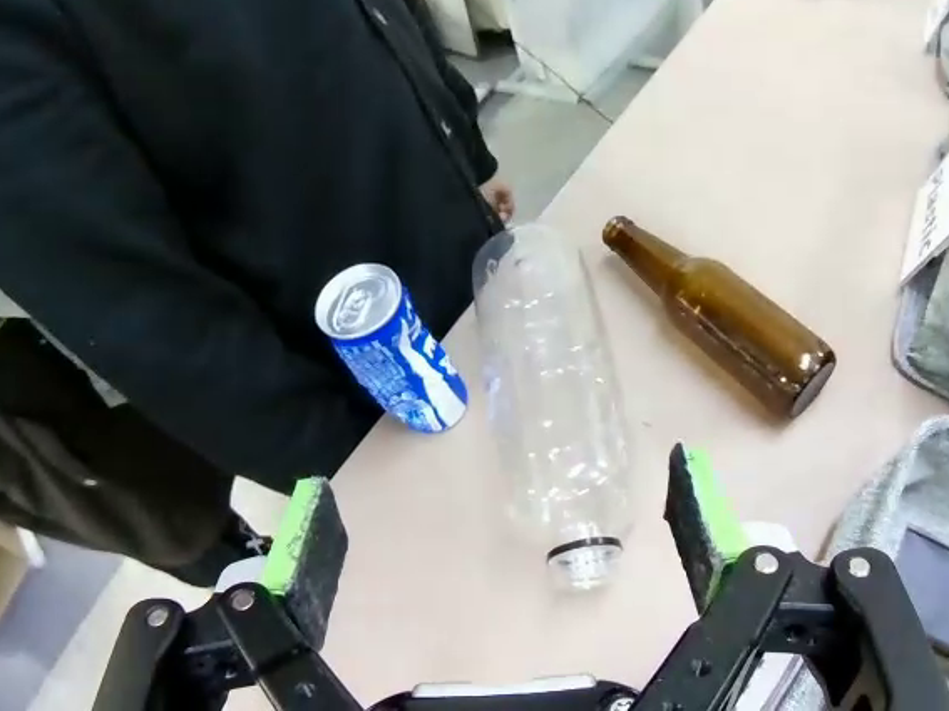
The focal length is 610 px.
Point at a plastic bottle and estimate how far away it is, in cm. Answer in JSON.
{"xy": [556, 414], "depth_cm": 32.5}
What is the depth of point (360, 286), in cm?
34.2
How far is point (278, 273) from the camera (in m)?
0.389
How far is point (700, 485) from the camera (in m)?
0.119
